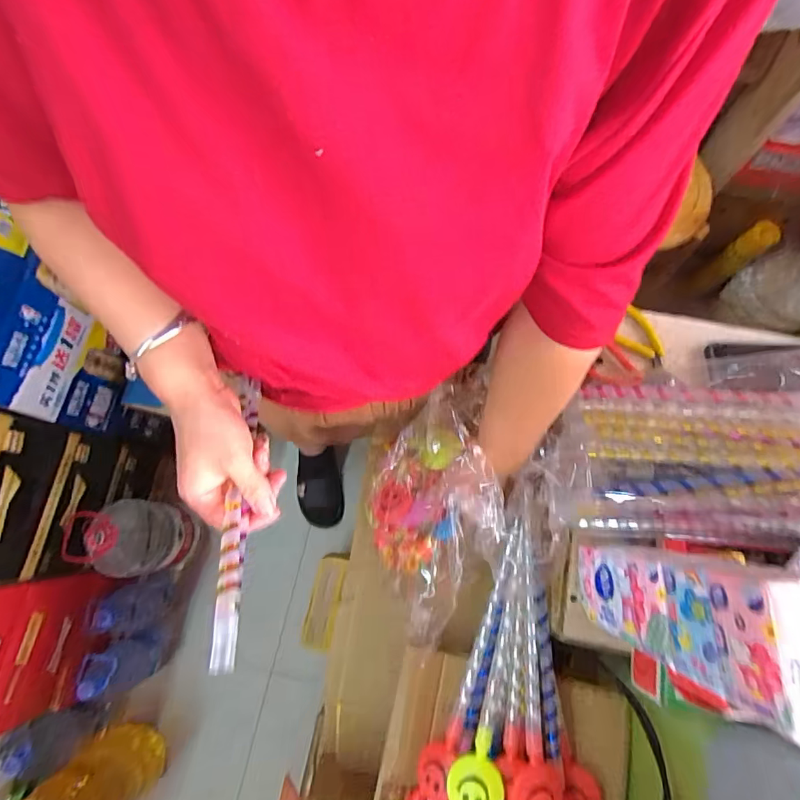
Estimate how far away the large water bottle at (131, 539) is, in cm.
104.9
